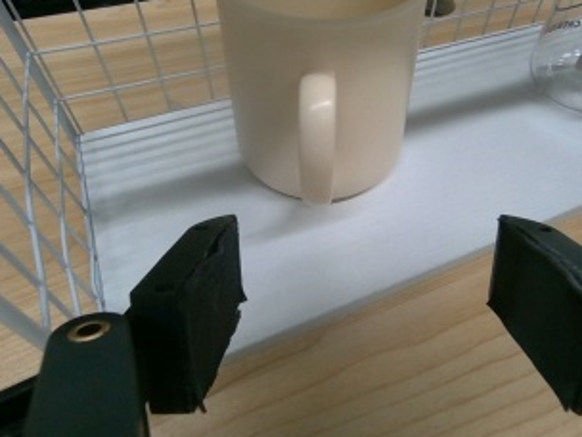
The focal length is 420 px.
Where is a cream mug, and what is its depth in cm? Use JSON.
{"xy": [322, 85], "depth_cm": 12.9}
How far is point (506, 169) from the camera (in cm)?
22.2
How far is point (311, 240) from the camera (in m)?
0.191
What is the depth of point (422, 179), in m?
0.216
